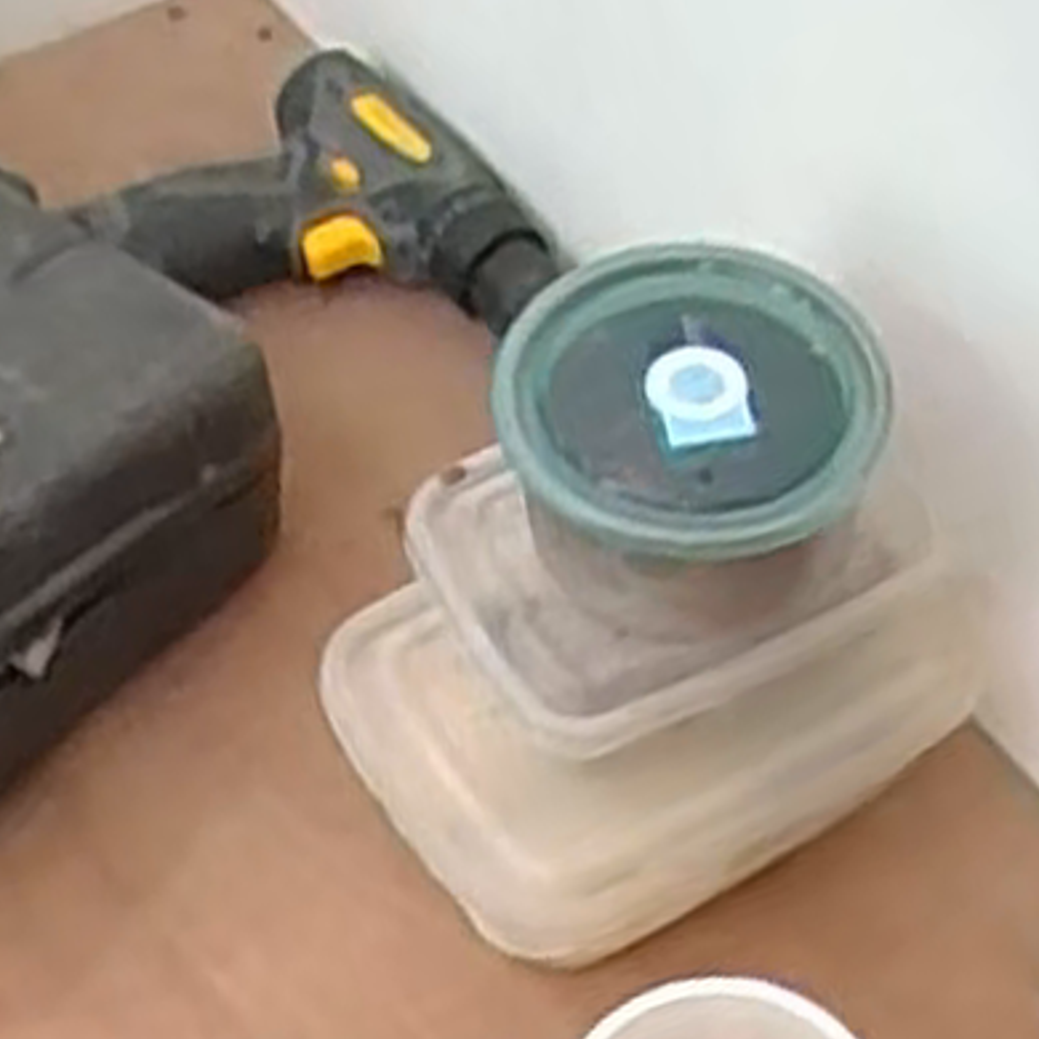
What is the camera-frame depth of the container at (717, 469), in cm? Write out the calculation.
Opposite edges: (693, 241), (693, 646)
Actual size parallel to the image plane ≈ 12.1 cm
Size in the image = 646 - 241 = 405 px
Focal length ≈ 2100 px
Depth = focal length * actual size / size in the image = 2100 * 12.1 / 405 = 62.7 cm
